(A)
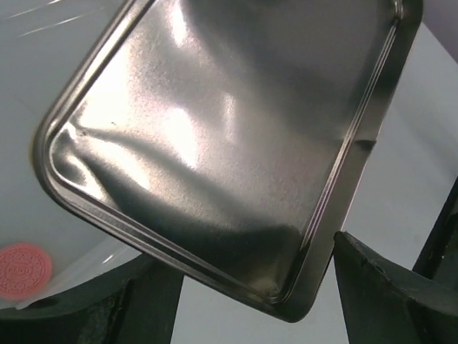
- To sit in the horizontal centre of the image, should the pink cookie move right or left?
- right
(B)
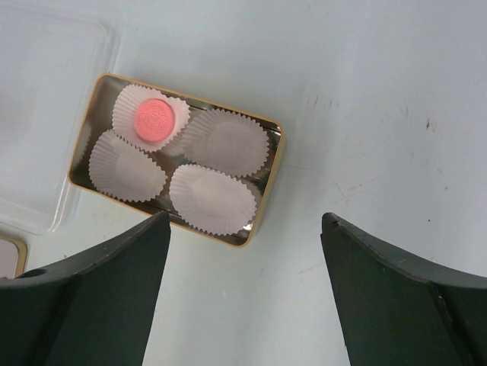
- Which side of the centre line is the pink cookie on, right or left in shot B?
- left
